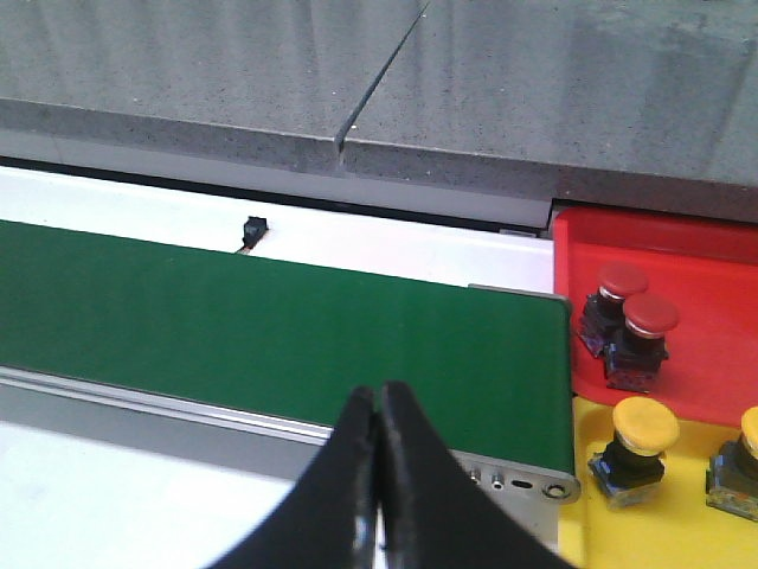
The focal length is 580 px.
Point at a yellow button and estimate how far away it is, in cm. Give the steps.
Position in the image: (646, 423)
Edges: (632, 398), (659, 452)
Apparent size = √((659 − 632)² + (452 − 398)²) = 60 px
True size ≈ 3.5 cm
Depth = focal length × true size / apparent size = 580 × 3.5 / 60 = 33.8 cm
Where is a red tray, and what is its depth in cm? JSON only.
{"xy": [699, 263], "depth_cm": 58.2}
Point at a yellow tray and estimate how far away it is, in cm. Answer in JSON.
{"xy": [667, 532], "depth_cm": 37.6}
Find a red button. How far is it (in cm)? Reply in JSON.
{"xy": [622, 279], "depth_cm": 44.9}
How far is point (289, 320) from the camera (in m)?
0.432
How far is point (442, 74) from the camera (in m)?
0.724
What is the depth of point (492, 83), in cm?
70.1
